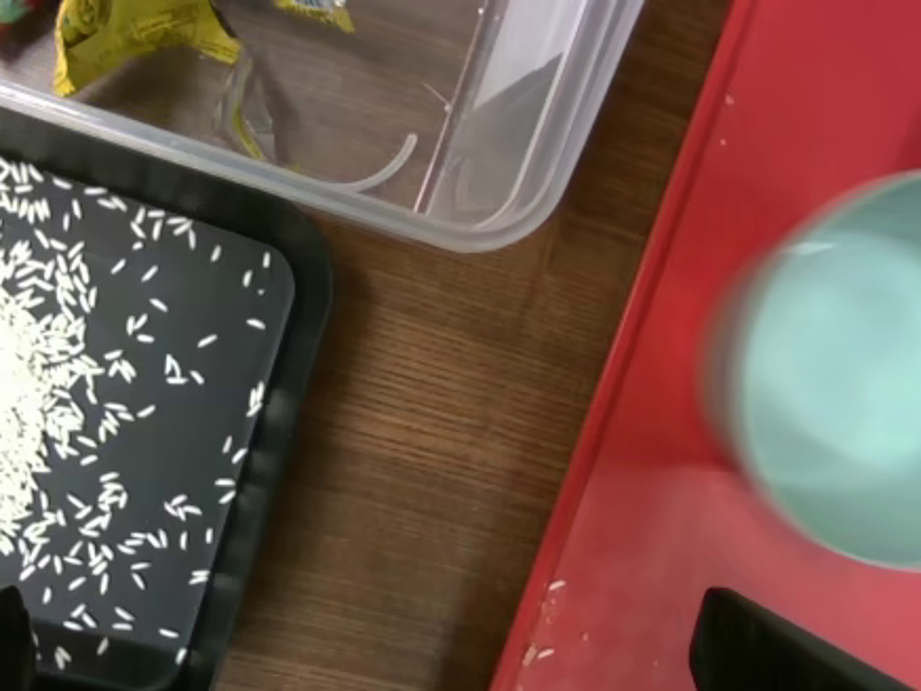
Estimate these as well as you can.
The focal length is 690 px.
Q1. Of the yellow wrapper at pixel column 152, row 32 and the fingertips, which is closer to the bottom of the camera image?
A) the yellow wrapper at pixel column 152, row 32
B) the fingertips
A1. B

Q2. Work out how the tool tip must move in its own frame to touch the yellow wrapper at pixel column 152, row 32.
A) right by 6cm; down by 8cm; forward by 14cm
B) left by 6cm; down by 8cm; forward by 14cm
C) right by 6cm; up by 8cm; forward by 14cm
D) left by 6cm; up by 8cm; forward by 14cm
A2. D

